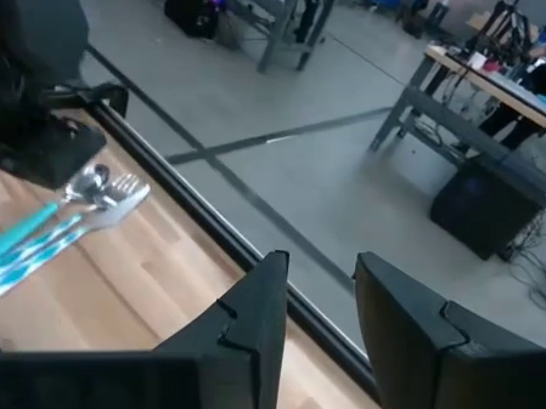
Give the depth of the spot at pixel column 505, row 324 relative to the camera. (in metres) 2.02
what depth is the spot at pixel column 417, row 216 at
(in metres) 2.54
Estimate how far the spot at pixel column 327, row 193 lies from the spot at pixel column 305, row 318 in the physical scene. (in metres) 1.92
